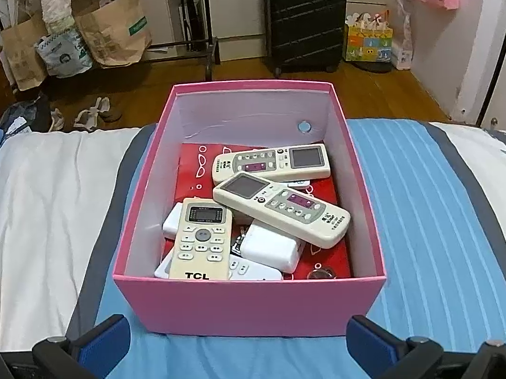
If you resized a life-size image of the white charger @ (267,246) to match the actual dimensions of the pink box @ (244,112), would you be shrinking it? No.
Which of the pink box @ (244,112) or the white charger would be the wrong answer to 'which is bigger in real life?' The white charger.
